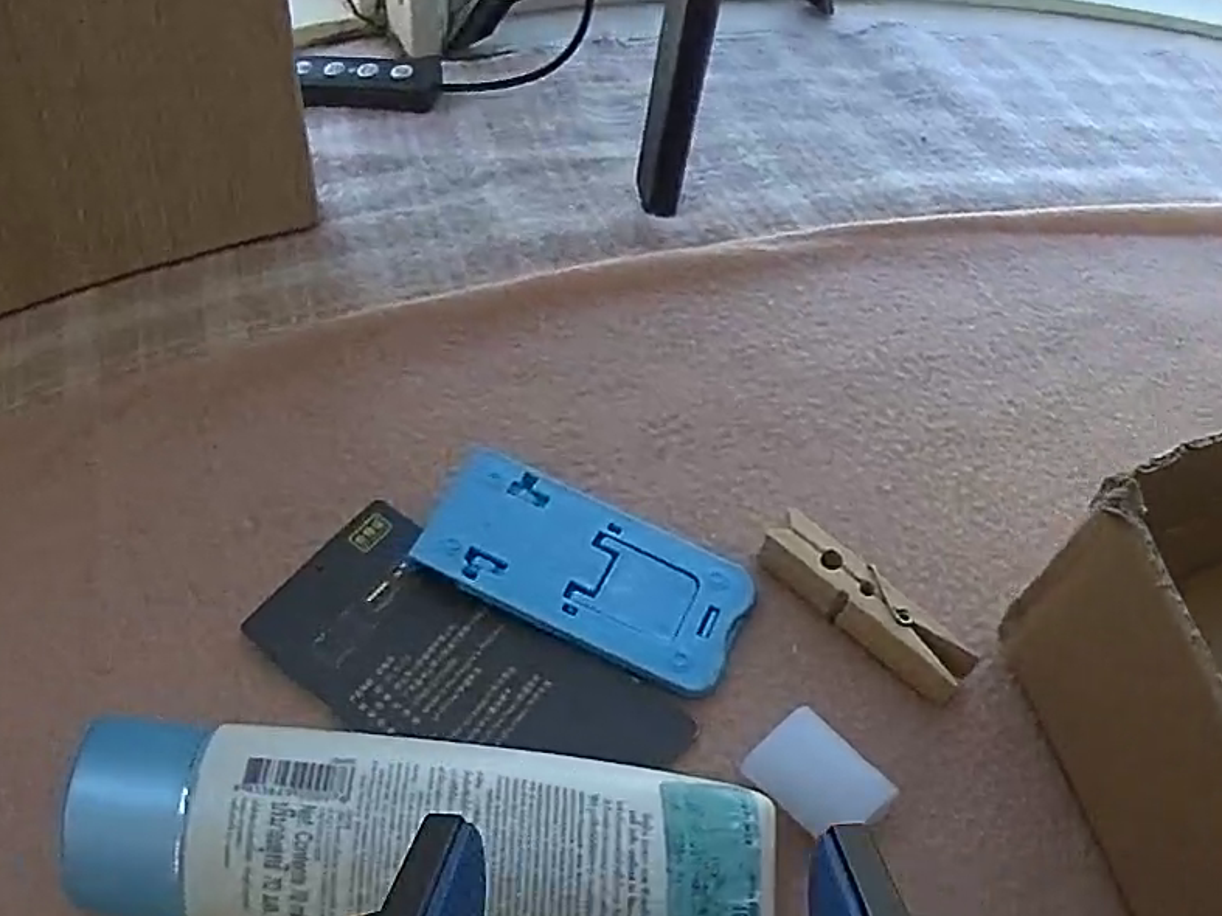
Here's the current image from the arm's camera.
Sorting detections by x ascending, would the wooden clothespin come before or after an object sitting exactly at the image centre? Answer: after
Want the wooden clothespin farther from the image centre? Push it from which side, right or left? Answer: left
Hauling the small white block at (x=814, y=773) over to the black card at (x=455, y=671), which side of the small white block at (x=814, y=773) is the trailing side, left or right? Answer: right
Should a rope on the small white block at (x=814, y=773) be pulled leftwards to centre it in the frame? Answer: yes
